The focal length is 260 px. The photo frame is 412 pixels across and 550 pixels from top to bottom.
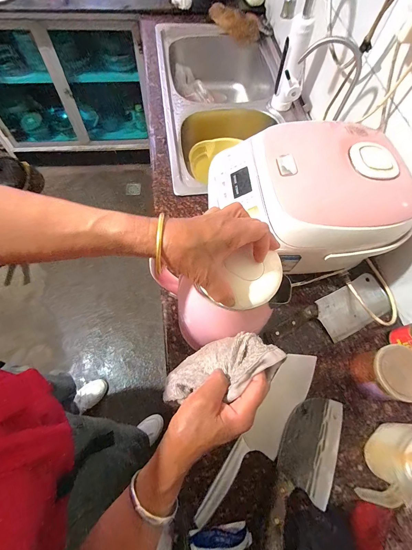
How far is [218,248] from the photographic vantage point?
0.833ft

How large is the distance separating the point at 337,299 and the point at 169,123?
0.657m

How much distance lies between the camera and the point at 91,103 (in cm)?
152.7

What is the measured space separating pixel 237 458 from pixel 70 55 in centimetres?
172.5

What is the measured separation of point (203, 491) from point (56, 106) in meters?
1.961

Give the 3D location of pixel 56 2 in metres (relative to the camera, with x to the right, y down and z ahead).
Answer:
(-0.585, -1.068, 1.031)

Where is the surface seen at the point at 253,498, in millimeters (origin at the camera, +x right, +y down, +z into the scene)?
(74, 344, 405)

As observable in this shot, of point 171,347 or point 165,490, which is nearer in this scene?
point 165,490

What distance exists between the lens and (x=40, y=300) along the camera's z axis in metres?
1.361

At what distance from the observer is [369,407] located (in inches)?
18.73

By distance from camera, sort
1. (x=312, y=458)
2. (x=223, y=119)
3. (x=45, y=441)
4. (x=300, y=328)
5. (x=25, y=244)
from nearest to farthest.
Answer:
(x=25, y=244) → (x=45, y=441) → (x=312, y=458) → (x=300, y=328) → (x=223, y=119)

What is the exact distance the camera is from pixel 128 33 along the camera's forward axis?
1179mm

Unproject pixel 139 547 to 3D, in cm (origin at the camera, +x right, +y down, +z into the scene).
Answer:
(-6.5, 26.8, 25.9)

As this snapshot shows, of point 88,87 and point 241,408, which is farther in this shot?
point 88,87

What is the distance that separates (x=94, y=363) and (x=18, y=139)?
1450mm

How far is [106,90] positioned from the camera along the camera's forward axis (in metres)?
1.452

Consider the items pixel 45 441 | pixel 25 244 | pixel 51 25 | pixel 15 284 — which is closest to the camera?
pixel 25 244

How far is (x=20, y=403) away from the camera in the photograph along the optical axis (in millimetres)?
261

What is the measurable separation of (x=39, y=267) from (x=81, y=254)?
1384mm

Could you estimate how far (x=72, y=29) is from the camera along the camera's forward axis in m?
1.138

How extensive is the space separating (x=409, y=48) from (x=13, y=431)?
2.433 ft

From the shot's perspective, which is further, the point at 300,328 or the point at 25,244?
the point at 300,328

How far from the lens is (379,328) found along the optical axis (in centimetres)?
54.6
